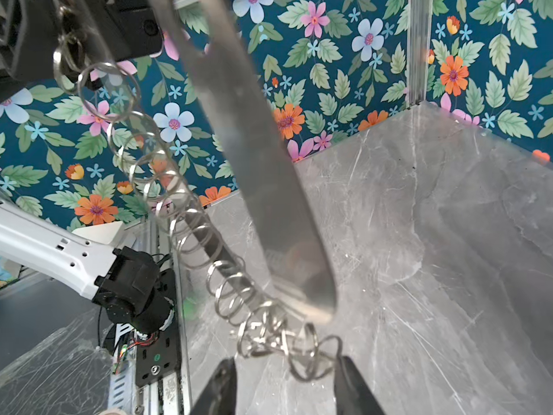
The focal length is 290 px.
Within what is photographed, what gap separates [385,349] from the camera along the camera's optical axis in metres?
0.39

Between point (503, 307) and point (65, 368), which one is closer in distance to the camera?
point (503, 307)

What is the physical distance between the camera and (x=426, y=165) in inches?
23.86

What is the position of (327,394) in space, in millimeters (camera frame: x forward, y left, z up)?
(377, -68, -227)

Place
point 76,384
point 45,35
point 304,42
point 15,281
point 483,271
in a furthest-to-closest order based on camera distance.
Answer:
point 15,281 → point 304,42 → point 76,384 → point 483,271 → point 45,35

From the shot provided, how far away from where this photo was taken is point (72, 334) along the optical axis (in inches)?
21.99

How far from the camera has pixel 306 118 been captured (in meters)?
0.77

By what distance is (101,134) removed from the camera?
2.071ft

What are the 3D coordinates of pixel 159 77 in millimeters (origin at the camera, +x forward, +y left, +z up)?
(613, 242, 256)

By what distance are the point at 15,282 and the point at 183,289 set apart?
47.5cm

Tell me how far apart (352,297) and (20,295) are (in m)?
0.73

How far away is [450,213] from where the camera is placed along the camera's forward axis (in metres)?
0.51

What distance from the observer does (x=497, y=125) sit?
24.51 inches

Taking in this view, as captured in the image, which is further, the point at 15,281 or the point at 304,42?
the point at 15,281

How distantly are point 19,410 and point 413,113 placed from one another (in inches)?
38.40

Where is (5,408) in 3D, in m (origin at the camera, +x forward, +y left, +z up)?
(0.494, 0.444, -0.308)

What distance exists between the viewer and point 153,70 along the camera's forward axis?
1.980ft

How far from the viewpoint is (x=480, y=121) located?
660 mm

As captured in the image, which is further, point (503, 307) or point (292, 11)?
point (292, 11)

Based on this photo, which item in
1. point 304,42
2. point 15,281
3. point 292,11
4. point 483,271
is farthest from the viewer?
point 15,281

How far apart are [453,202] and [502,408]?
1.007ft

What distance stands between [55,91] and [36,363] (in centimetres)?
47.0

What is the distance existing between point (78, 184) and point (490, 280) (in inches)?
31.96
